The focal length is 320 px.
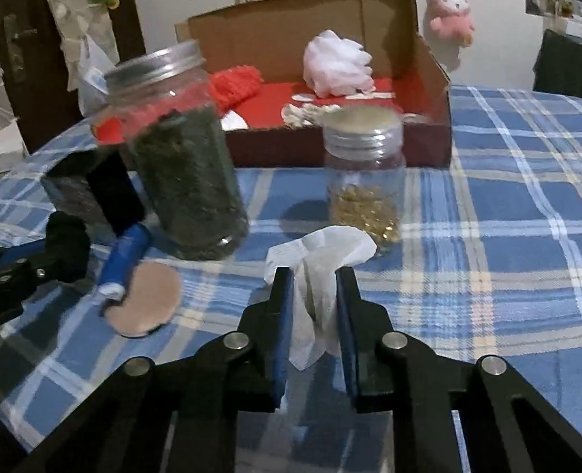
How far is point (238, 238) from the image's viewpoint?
206 millimetres

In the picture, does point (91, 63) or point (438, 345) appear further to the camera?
point (91, 63)

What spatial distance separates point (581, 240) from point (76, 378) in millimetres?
318

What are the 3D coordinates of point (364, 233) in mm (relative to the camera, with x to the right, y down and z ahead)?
(31, -1, 136)

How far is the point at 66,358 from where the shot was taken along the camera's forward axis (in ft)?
0.504

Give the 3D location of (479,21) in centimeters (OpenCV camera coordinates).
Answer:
(72.3, -80.7, 88.6)

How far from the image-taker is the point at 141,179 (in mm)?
171

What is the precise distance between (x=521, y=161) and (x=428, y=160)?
0.092 metres

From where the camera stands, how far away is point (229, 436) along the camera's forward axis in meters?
0.056

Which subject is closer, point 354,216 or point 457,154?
point 354,216

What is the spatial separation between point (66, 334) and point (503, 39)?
4.825ft

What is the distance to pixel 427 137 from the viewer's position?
0.219 metres

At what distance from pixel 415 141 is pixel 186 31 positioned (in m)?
0.424

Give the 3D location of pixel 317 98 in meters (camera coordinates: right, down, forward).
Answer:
(0.034, -0.180, 0.396)

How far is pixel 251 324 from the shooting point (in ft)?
0.295

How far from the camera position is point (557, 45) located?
72.5 centimetres

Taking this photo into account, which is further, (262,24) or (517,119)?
(262,24)

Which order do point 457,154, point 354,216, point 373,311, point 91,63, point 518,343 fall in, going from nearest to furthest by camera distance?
point 373,311
point 518,343
point 354,216
point 457,154
point 91,63

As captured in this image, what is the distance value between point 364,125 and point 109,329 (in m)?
0.183

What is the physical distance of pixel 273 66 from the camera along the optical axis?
0.454 metres

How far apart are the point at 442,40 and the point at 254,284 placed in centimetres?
127.8

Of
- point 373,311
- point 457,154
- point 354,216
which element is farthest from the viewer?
point 457,154

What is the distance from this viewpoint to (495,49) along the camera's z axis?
3.074ft
